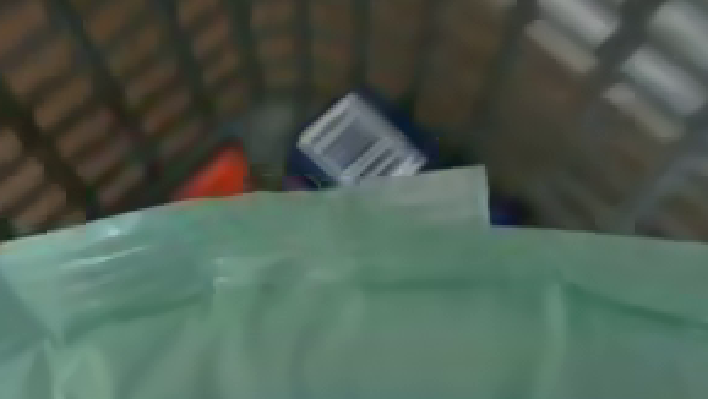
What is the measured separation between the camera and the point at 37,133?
324 millimetres

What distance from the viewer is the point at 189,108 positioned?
380 mm

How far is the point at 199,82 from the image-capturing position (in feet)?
1.220

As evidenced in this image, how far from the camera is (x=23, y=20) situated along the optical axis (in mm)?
283

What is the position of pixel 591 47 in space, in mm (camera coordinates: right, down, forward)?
(77, -49, 255)

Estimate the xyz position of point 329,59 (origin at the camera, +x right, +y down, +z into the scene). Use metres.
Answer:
(-0.011, -0.066, 0.382)

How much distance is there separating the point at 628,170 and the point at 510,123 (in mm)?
53

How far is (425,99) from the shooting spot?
0.349 m

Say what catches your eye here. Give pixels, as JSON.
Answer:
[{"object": "pale green wipes pack", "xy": [425, 373]}]

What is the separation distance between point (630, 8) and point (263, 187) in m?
0.209

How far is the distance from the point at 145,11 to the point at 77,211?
10.5cm

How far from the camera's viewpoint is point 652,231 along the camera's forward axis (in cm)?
29.4

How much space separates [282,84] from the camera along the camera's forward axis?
403 mm

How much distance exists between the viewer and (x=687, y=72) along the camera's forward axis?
23.2 cm
